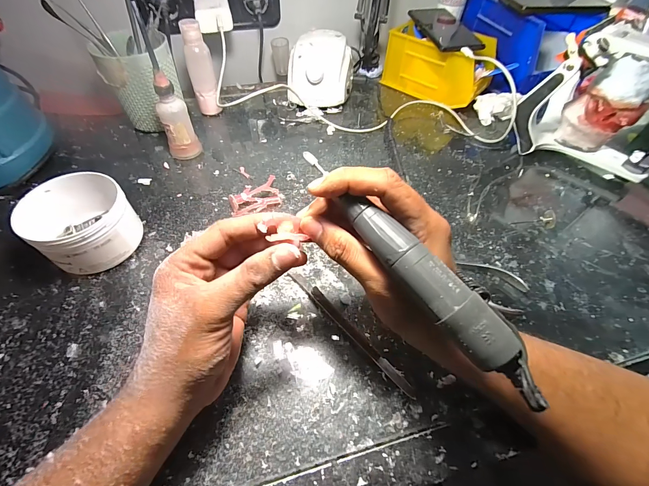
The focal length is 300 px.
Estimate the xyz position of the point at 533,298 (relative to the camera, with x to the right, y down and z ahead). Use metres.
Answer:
(0.217, 0.058, 0.317)

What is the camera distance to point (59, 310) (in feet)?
0.926

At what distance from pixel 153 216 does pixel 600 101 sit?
584 millimetres

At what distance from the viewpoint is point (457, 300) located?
161mm

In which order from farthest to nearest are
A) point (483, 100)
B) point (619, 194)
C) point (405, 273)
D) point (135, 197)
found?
point (483, 100) → point (619, 194) → point (135, 197) → point (405, 273)

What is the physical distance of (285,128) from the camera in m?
0.486

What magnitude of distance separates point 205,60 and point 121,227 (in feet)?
0.956

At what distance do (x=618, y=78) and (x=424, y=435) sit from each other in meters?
0.462

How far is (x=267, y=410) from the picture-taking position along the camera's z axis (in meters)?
0.240

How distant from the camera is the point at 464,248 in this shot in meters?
0.353

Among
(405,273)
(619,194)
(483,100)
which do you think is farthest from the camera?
(483,100)

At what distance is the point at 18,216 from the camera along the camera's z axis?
10.97 inches

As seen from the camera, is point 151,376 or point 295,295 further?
point 295,295

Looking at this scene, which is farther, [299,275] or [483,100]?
[483,100]

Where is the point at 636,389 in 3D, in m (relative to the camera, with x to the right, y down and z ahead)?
(0.210, 0.099, 0.206)

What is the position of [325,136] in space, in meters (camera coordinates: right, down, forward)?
(0.000, -0.166, 0.474)

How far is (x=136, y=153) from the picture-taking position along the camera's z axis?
433mm

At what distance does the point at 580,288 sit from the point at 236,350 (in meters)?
0.355

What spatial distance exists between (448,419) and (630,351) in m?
0.192

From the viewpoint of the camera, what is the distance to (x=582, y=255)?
1.165ft

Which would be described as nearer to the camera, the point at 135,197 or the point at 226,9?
the point at 135,197

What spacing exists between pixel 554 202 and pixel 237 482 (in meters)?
0.477

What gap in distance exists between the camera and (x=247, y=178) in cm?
40.6
